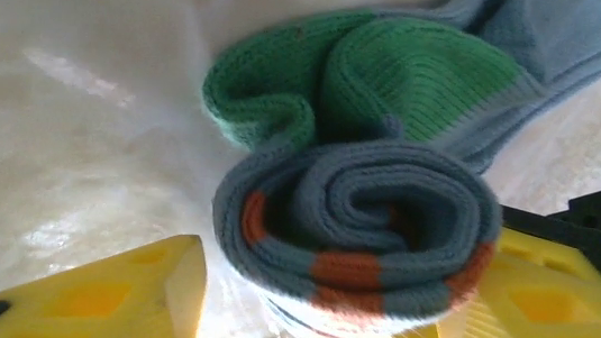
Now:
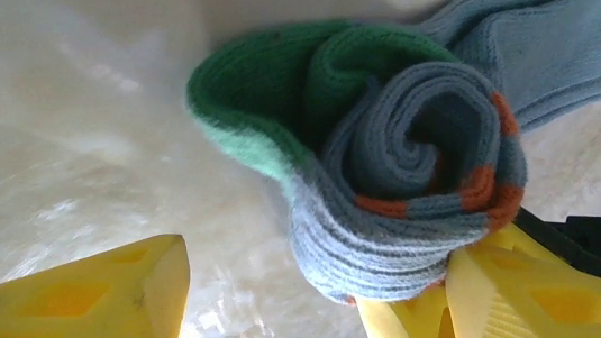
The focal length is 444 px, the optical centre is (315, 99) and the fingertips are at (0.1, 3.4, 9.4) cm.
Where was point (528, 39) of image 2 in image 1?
[559, 8]
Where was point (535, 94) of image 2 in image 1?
[562, 65]
